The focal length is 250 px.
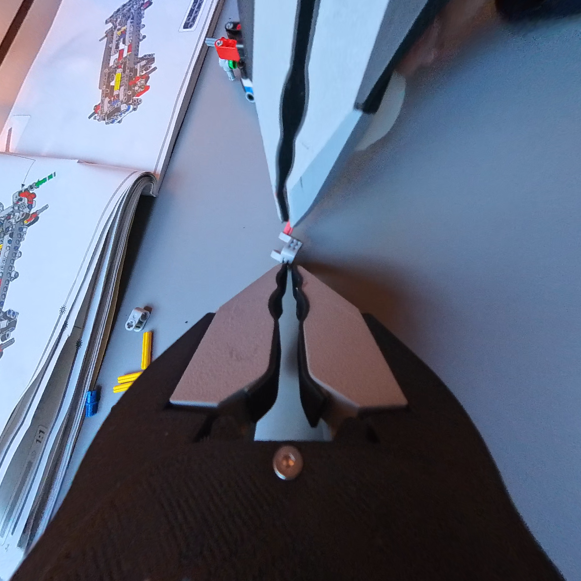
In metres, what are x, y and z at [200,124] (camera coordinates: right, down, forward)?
(-0.072, -0.132, 0.197)

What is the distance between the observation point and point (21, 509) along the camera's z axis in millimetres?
146

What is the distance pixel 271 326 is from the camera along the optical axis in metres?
0.09

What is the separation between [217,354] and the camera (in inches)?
3.08

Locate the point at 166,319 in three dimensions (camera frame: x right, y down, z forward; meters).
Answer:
(-0.083, 0.020, 0.165)

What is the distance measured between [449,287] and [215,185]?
16.8cm

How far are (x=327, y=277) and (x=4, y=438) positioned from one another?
0.685 ft

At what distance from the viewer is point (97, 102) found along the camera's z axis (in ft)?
0.72

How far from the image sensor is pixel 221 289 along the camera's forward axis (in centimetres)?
16.2

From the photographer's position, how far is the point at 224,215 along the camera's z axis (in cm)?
17.4

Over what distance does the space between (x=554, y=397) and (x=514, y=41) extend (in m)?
0.21

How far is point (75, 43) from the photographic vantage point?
246 millimetres

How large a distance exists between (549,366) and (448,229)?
0.270 feet

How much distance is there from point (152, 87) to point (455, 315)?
0.29 meters

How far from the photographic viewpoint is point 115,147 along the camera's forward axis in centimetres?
20.4

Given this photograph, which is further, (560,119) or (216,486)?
(560,119)

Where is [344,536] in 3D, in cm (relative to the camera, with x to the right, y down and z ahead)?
(0.9, 4.1, 4.1)

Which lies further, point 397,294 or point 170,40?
point 170,40

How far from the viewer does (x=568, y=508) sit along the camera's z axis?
0.347ft

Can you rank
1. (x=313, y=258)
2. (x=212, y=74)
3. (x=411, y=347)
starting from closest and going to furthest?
(x=411, y=347), (x=313, y=258), (x=212, y=74)

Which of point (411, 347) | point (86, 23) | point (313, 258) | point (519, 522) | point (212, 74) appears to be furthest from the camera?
point (86, 23)
